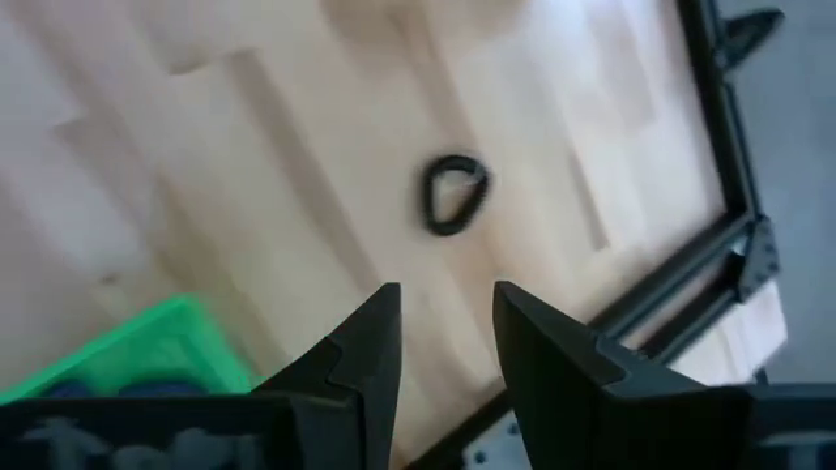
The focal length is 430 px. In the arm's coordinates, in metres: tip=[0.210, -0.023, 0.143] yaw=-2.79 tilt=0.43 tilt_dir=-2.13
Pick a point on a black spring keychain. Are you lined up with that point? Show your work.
Black spring keychain: pixel (455, 193)
Spot straight below the gripper: (344, 237)
Error right in the picture: about 0.074 m
Error up in the picture: about 0.026 m
Picture right, in the arm's axes = (cos(yaw), sin(yaw)) = (cos(-2.79), sin(-2.79)) = (-0.939, -0.344)
Picture up, in the arm's axes = (-sin(yaw), cos(yaw)) = (0.344, -0.939)
Move = error right * picture right + error up * picture up = 0.074 * (-0.939, -0.344) + 0.026 * (0.344, -0.939) = (-0.061, -0.050) m
Target = tip + move = (0.210, -0.023) + (-0.061, -0.050) = (0.149, -0.073) m
Length of the move = sqrt((-0.061)^2 + (-0.050)^2) = 0.079 m
Lined up (within 0.02 m)? 0.079 >= 0.02, so no
